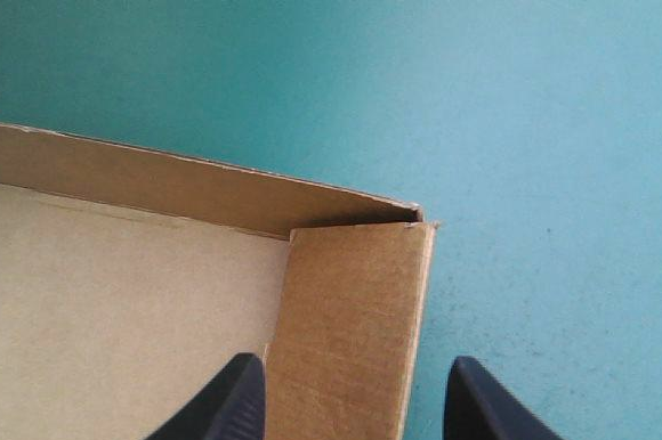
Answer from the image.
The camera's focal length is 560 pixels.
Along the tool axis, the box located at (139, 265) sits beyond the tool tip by 0.19 m.
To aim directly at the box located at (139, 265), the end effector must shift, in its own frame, down.
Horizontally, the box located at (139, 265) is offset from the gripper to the left.
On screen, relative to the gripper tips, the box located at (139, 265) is higher.
